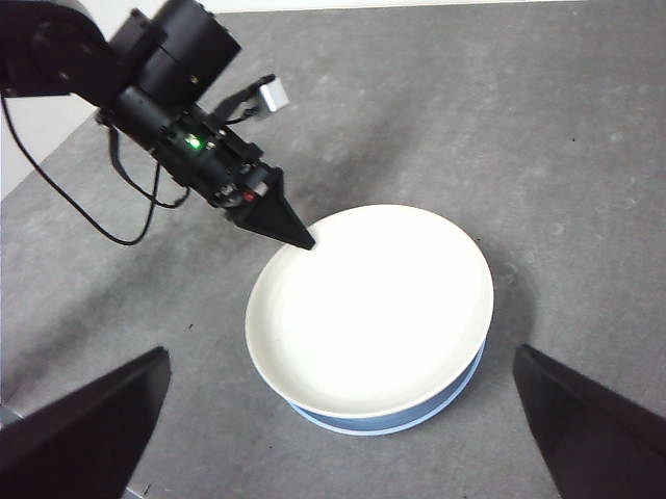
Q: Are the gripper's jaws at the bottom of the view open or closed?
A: The gripper is open.
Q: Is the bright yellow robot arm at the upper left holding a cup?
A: No, the arm is black and holds no cup.
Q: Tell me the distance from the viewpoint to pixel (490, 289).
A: 355 millimeters
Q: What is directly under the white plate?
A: A blue dish.
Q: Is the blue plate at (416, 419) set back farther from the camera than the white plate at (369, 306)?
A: No
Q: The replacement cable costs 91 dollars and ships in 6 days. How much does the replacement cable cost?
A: The replacement cable costs 91 dollars.
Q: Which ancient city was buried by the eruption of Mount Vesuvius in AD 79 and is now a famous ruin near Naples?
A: Pompeii was buried by the eruption of Mount Vesuvius in AD 79.
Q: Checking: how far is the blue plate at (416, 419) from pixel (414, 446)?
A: 32 millimeters
